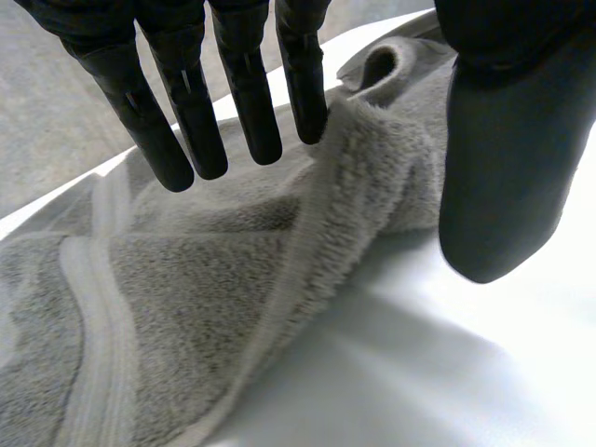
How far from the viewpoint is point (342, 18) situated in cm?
91.1

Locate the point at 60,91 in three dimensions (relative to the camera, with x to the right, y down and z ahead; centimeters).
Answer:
(-39.9, -22.6, 60.7)

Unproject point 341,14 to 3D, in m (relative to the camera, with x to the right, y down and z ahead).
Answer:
(0.106, -0.531, 0.907)

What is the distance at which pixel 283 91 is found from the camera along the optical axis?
671 millimetres

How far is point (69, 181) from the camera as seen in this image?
2.114 ft

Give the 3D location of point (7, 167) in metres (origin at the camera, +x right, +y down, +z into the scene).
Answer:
(-0.473, -0.097, 0.589)

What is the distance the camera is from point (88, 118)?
64.0 centimetres

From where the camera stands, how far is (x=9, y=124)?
0.577 m

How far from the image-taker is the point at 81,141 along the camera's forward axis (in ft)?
2.107

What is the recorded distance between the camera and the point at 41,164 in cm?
61.5

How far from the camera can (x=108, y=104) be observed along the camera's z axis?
0.654m

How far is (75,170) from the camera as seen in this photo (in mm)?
647
